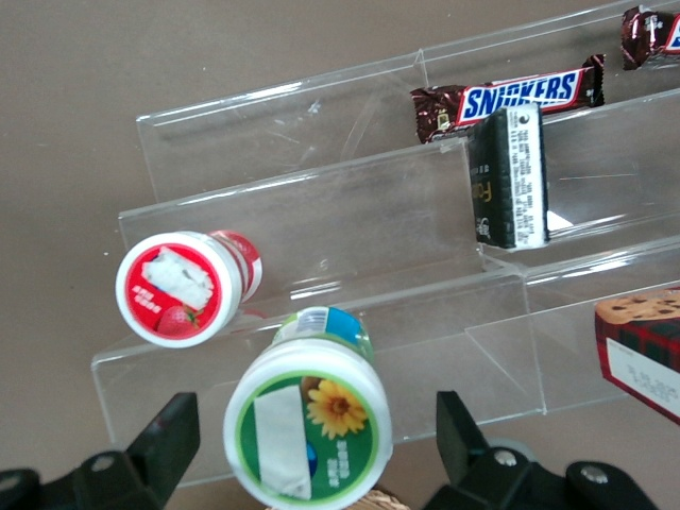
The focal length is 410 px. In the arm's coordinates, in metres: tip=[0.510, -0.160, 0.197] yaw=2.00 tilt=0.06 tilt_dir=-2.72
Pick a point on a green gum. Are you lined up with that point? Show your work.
Green gum: at (308, 425)
Where the gripper would land: (319, 396)
Error right in the image: about -0.001 m
Error up in the image: about 0.002 m
Image right, in the arm's axes = (cos(yaw), sin(yaw)) = (cos(2.00), sin(2.00)) = (-0.416, 0.909)
Image up, in the arm's axes = (-sin(yaw), cos(yaw)) = (-0.909, -0.416)
Move = error right * image right + error up * image up = -0.001 * (-0.416, 0.909) + 0.002 * (-0.909, -0.416) = (-0.001, -0.002) m
Goal = tip + move = (0.510, -0.160) + (-0.001, -0.002) = (0.509, -0.162) m
Distance to move = sqrt((-0.001)^2 + (-0.002)^2) = 0.002 m
Lined up (within 0.02 m)? 0.002 < 0.02, so yes
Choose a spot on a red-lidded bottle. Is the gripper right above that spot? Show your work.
Red-lidded bottle: at (182, 287)
Where the gripper would land: (319, 396)
Error right in the image: about -0.065 m
Error up in the image: about 0.038 m
Image right, in the arm's axes = (cos(yaw), sin(yaw)) = (cos(2.00), sin(2.00)) = (-0.416, 0.909)
Image up, in the arm's axes = (-sin(yaw), cos(yaw)) = (-0.909, -0.416)
Move = error right * image right + error up * image up = -0.065 * (-0.416, 0.909) + 0.038 * (-0.909, -0.416) = (-0.008, -0.075) m
Goal = tip + move = (0.510, -0.160) + (-0.008, -0.075) = (0.502, -0.235) m
Distance to move = sqrt((-0.008)^2 + (-0.075)^2) = 0.075 m
Lined up (within 0.02 m)? 0.075 >= 0.02, so no
